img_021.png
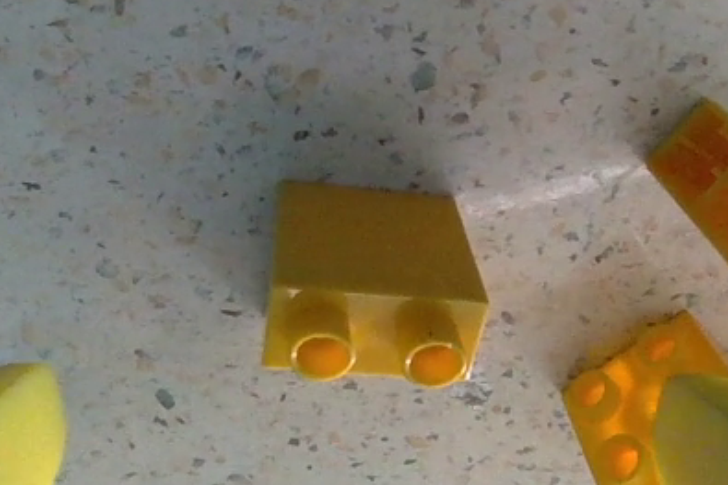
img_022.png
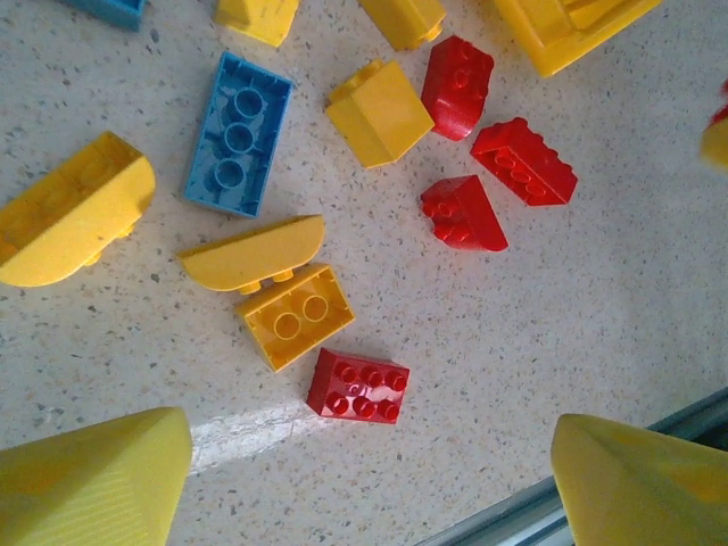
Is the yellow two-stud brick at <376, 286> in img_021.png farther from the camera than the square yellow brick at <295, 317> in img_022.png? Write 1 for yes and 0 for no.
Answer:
0
